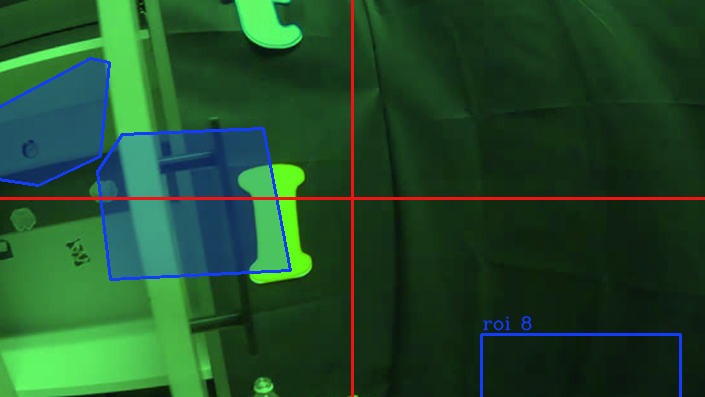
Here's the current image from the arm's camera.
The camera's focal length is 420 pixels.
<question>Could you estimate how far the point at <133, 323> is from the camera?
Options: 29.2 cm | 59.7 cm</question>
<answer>59.7 cm</answer>
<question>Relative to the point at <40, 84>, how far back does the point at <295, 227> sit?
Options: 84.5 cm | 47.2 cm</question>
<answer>47.2 cm</answer>
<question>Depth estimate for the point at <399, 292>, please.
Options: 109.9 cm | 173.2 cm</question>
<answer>109.9 cm</answer>
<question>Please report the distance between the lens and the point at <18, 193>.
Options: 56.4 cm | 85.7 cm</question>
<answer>56.4 cm</answer>
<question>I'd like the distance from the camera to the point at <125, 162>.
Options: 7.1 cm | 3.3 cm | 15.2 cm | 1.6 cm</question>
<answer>15.2 cm</answer>
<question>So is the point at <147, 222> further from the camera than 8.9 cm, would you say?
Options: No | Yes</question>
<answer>Yes</answer>
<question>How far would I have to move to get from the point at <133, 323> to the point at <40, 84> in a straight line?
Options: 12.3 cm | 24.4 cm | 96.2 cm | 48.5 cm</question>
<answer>48.5 cm</answer>
